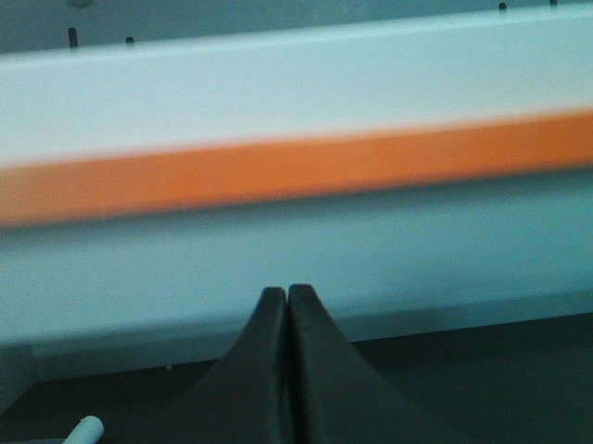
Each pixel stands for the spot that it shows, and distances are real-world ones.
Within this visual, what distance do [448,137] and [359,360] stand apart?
19.2cm

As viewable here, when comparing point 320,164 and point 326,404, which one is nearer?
point 326,404

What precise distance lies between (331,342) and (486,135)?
196 mm

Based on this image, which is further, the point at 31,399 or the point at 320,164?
the point at 31,399

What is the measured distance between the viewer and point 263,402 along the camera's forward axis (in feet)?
0.223

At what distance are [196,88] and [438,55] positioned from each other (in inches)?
5.60

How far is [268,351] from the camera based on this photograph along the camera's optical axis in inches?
3.28

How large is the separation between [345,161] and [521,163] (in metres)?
0.095

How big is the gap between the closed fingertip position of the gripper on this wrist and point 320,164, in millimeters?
131

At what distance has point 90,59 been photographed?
0.257m

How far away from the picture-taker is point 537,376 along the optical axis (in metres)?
0.696

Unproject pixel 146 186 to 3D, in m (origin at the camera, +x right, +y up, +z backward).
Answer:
(-0.073, 0.008, -0.237)

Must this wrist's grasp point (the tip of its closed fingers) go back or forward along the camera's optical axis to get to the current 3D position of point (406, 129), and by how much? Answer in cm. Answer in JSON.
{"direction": "forward", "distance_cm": 12.5}

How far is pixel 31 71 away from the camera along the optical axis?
26.0cm

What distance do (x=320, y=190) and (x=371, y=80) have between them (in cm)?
7.7

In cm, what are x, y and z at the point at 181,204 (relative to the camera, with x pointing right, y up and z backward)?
(-5.6, -0.1, -23.9)

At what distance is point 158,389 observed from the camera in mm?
788

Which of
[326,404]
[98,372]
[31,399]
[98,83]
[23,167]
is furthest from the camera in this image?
[98,372]

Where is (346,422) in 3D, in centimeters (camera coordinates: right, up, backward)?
(0.8, -3.0, -6.1)

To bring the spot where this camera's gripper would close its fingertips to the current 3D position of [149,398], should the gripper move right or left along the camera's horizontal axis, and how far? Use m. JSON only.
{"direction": "left", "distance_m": 0.229}

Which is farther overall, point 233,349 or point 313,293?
point 313,293

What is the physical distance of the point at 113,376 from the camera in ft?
2.827

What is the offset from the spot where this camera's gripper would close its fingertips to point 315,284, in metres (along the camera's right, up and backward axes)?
(0.018, -0.022, -0.164)

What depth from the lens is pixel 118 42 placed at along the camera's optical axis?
2.651 ft

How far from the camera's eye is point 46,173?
0.236m

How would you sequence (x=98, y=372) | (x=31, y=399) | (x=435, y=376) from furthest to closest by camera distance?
1. (x=98, y=372)
2. (x=31, y=399)
3. (x=435, y=376)

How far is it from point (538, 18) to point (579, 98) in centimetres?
5.5
